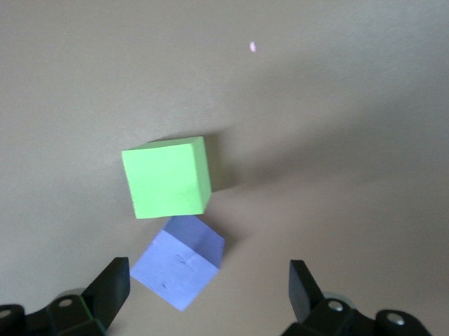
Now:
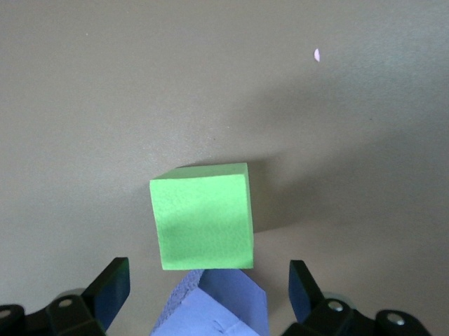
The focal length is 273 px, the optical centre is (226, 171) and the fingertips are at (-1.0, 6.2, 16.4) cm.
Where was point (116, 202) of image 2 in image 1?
[100, 173]
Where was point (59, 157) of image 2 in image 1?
[50, 138]
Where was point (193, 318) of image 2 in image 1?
[161, 254]
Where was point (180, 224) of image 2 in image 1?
[147, 183]
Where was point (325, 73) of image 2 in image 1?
[260, 62]
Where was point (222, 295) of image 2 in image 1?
[182, 235]
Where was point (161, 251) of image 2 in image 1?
[134, 205]
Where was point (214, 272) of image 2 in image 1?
[178, 221]
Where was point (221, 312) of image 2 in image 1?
[182, 248]
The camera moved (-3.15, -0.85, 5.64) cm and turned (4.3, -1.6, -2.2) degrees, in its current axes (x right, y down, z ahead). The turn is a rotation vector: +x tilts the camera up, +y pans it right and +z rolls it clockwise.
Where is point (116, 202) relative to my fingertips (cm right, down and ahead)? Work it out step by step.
Same point in image 1: (100, 173)
Lens distortion: small, but the shift is too small to rely on once the turn is undone
Estimated depth ≈ 23.5 cm
Right of the camera = (x - centre x) · depth / focal length = (116 - 226) · 23.5 / 273 = -9.5 cm
Down from the camera = (y - centre y) · depth / focal length = (202 - 171) · 23.5 / 273 = 2.7 cm
Offset = (right, down, depth) - fingertips = (-9.5, 2.7, 23.5) - (-1.0, 6.2, 16.4) = (-8.5, -3.5, 7.1) cm
If I closed now, would that point be between the fingertips? no
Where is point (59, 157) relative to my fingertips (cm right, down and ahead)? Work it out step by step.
Same point in image 1: (50, 138)
Lens distortion: small
Corrected for the turn = (50, 138) rotated by (-4.3, 1.6, 2.2) degrees = (63, 153)
Disparity in x = 63 - 59 = 4 px, too small to triangulate
Estimated depth ≈ 23.4 cm
Right of the camera ≈ -14.5 cm
Down from the camera ≈ -1.1 cm
Offset = (right, down, depth) - fingertips = (-14.5, -1.1, 23.4) - (-1.0, 6.2, 16.4) = (-13.5, -7.3, 7.0) cm
If I closed now, would that point be between the fingertips? no
